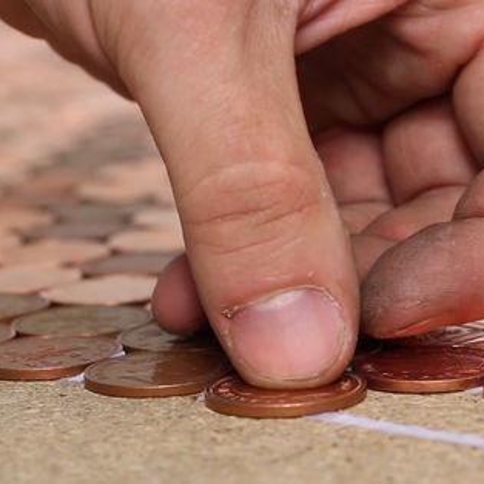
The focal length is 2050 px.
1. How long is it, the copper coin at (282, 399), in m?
0.020 m
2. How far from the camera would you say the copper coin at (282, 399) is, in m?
0.256 m
